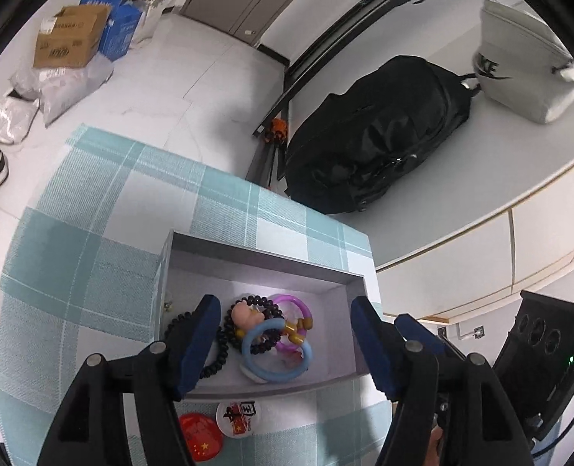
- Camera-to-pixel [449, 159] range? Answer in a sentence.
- The distance between the lens and pixel [449, 159] is 374 mm.
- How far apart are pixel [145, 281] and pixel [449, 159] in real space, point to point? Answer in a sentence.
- The straight-line distance between pixel [145, 281] and pixel [449, 159] is 519 mm.
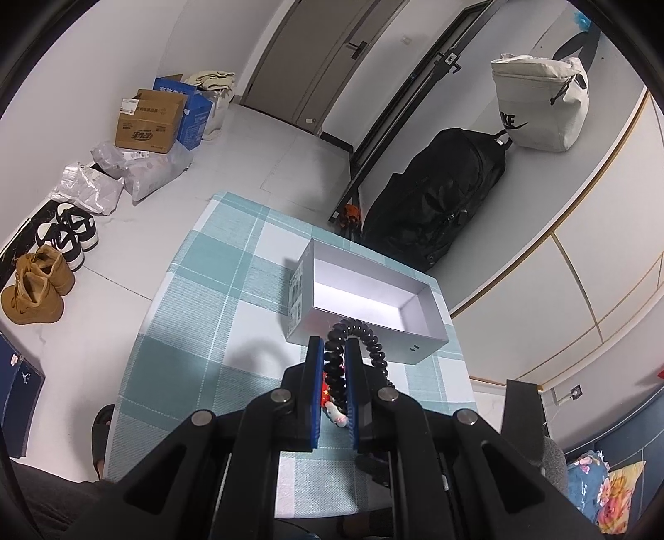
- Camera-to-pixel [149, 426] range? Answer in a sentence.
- The distance between the lens and pixel [149, 426] is 132 mm.
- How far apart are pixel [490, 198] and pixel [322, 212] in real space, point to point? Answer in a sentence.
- The straight-line distance between pixel [490, 198] and pixel [322, 212] is 916 mm.
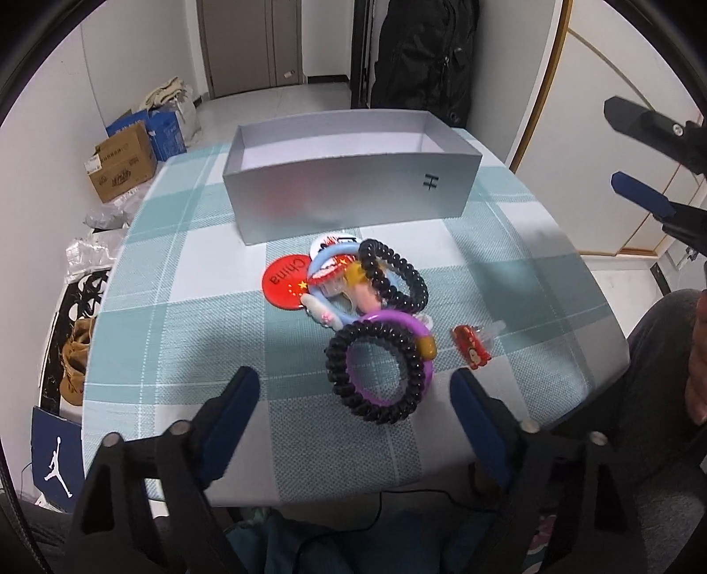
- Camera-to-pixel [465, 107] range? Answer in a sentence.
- The distance between the lens and pixel [465, 107] is 401 mm.
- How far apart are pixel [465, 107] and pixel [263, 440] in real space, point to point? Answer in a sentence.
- The straight-line distance between pixel [465, 107] and pixel [263, 440] is 594 mm.
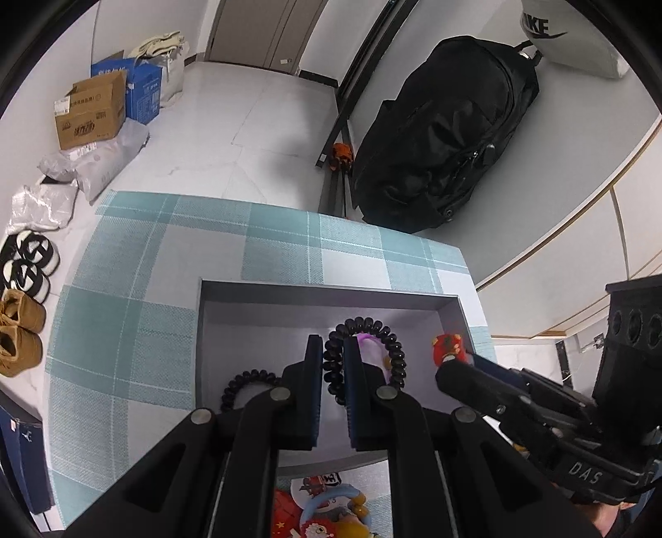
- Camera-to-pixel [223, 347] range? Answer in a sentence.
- The distance between the lens and pixel [223, 347] is 159 mm.
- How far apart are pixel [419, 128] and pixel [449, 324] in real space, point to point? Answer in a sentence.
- The straight-line distance between pixel [419, 128] and pixel [449, 324] is 313 mm.
